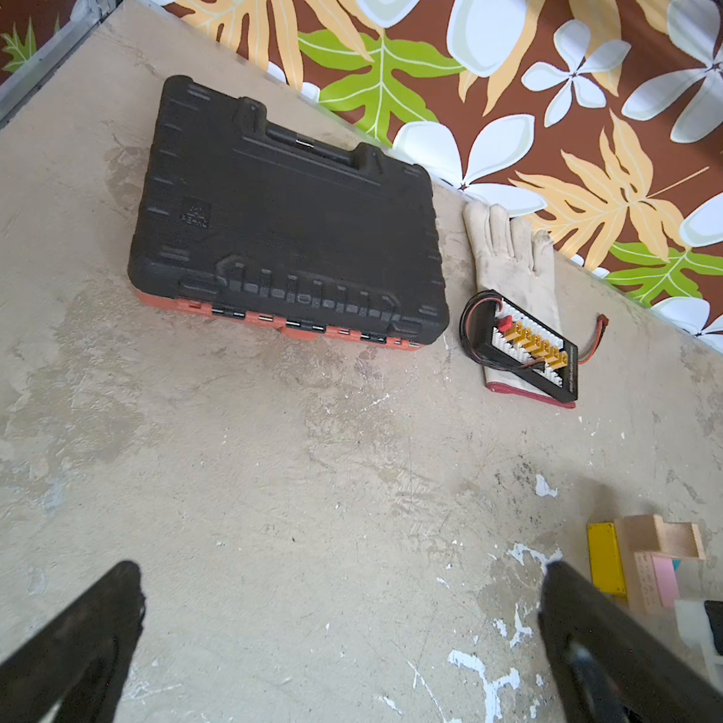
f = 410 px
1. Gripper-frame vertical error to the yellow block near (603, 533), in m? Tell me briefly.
Move the gripper 0.241 m down.
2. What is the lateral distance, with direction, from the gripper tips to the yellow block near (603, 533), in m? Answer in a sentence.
Seen from the wrist camera, the yellow block near (603, 533) is offset from the fingertips by 0.265 m to the right.
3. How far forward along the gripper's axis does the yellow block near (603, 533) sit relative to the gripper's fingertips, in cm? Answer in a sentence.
The remaining forward travel before the fingers are even with the yellow block near (603, 533) is 22.3 cm.
